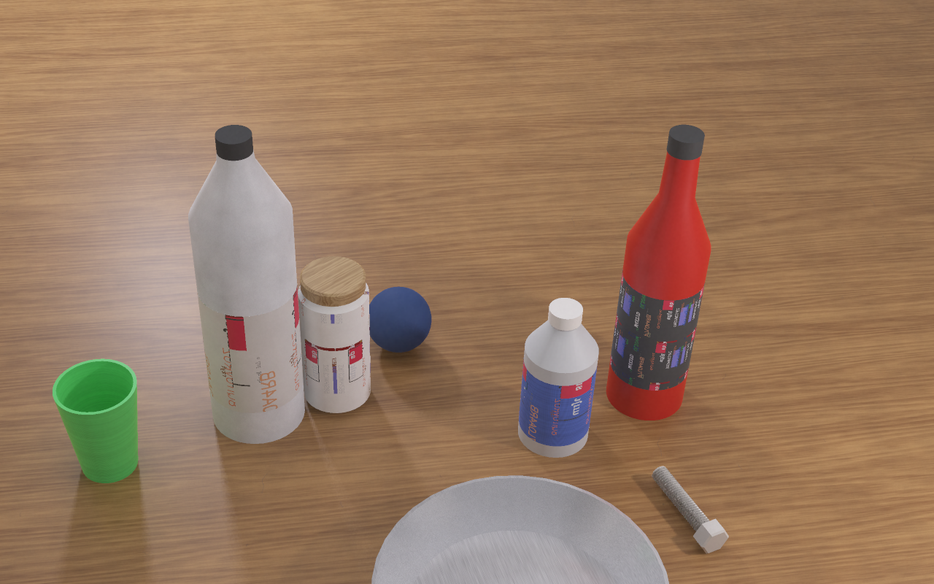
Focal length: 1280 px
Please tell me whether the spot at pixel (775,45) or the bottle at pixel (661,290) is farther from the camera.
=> spot at pixel (775,45)
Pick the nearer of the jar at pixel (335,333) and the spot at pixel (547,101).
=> jar at pixel (335,333)
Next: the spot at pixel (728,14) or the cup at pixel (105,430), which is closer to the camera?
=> cup at pixel (105,430)
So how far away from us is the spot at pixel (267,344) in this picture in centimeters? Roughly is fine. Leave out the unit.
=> 113
